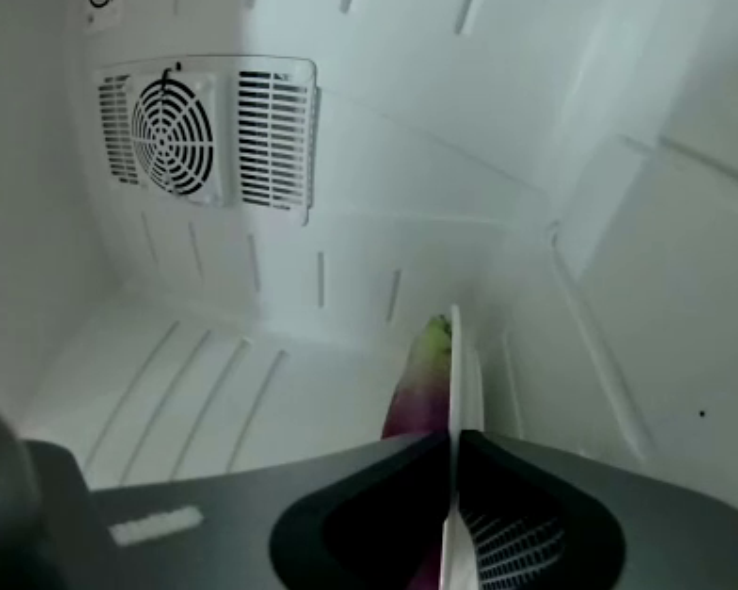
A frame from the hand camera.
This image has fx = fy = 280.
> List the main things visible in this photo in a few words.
vented fan cover, purple-green vegetable, thin white object, gripper jaws, white compartment walls
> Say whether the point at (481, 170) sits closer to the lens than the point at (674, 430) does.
no
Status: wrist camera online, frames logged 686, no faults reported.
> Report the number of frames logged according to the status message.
686 frames
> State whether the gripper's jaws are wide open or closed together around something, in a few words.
closed together around something
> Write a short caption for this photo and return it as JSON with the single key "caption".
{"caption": "A gripper inside a white fridge compartment, near a purple and green vegetable"}
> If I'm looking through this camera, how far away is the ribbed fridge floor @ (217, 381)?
258 mm from the camera.
